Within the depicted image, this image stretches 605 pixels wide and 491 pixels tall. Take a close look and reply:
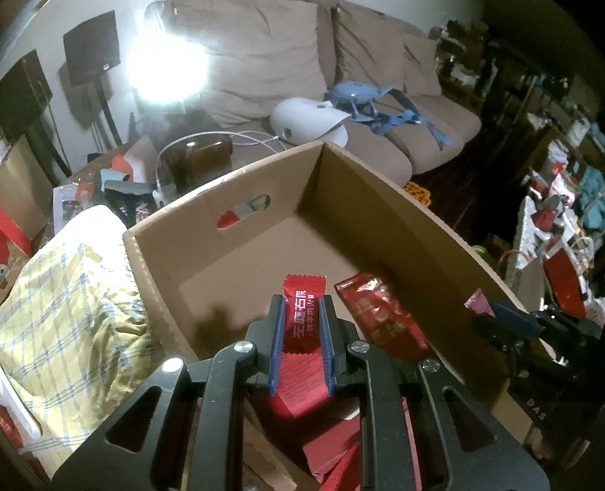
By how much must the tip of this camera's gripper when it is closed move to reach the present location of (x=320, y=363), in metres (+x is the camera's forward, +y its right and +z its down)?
(0.027, 0.015, 0.055)

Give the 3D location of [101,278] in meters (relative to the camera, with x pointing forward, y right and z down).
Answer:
(0.161, -0.191, 0.035)

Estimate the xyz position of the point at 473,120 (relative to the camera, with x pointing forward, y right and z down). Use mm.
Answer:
(1127, 1217, -862)

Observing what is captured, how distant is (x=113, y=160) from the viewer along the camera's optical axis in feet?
1.553

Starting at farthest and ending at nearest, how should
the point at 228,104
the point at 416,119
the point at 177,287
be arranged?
the point at 416,119 → the point at 228,104 → the point at 177,287

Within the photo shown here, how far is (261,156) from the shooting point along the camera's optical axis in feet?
1.814

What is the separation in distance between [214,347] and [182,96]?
1.384ft

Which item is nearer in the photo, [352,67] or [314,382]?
[314,382]

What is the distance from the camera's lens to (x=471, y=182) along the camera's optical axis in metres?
1.380

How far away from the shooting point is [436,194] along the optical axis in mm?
1210

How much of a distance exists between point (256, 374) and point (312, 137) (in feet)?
1.894

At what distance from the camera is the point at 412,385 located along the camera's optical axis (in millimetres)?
62

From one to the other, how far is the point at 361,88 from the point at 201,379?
3.050 ft

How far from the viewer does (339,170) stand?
10.26 inches

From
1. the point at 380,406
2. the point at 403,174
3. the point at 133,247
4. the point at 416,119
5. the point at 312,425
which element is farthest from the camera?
the point at 416,119

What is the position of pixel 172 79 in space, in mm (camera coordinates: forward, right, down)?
(302, -235, -302)

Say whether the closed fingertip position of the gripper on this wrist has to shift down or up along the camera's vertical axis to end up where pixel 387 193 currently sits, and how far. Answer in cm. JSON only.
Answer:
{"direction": "up", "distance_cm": 8.6}

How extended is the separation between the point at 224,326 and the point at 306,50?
923 millimetres

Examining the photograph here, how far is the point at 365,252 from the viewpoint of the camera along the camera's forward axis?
0.298 metres

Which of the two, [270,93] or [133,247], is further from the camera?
[270,93]

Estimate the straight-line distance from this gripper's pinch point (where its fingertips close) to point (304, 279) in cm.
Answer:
1.4

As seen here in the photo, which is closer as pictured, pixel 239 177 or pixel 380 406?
pixel 380 406

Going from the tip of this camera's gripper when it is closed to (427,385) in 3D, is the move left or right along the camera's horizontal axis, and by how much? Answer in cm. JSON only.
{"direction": "right", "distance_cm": 3.9}

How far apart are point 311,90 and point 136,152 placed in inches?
25.16

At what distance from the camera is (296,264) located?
0.286 meters

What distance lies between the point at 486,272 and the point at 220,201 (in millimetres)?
268

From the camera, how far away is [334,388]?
0.212 ft
